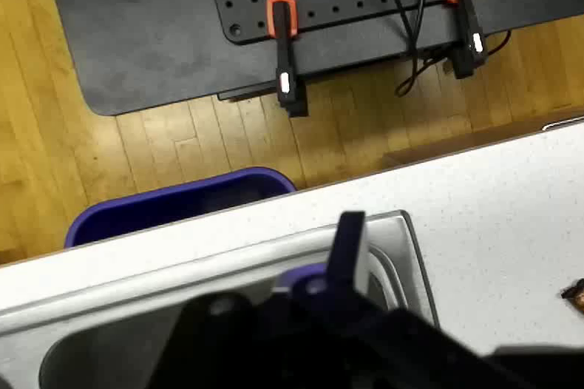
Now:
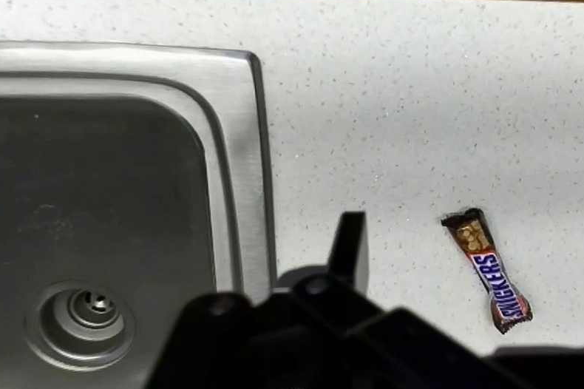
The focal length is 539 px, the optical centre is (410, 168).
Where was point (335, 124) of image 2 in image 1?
[467, 244]
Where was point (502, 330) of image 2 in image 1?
out of view
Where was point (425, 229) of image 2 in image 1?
[550, 305]
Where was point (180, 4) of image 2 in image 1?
[353, 191]
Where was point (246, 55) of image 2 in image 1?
[399, 212]
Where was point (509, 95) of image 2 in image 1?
[581, 190]
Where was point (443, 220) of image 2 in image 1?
[562, 294]
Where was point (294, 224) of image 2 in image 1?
[455, 326]
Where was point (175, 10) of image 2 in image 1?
[350, 196]
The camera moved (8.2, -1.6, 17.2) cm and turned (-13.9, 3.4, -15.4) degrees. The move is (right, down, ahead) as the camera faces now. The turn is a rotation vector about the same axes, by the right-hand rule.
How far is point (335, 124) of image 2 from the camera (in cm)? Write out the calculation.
In image 1: (467, 244)
Lens distortion: small
With the camera's turn undone = (467, 244) rotated by (13.9, -3.4, 15.4) degrees = (430, 122)
Disparity in x = 430 - 335 = 95 px
Pixels from centre = 430 - 410 = 20 px
Depth = (focal length * move right - pixels from centre * move ahead) / disparity = (539 * 8.2 - 20 * 17.2) / 95 = (4419.8 - 344) / 95 = 4075.8 / 95 = 42.9 cm
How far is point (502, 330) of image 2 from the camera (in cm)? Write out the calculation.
In image 1: out of view, so can't triangulate
Depth by eye ~ 49.2 cm
